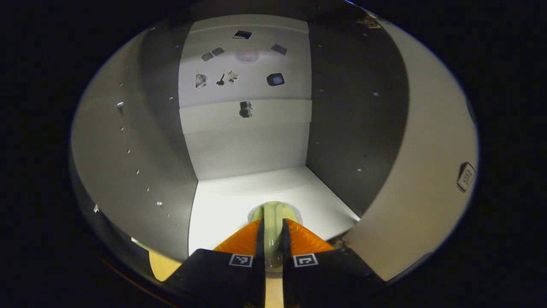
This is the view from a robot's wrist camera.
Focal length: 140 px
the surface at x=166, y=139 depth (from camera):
20.0cm
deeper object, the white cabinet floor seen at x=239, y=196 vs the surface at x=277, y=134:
The surface at x=277, y=134
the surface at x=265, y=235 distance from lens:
10.2cm
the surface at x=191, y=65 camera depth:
22.3cm
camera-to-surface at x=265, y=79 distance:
30.1cm
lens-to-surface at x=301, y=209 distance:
27.3cm
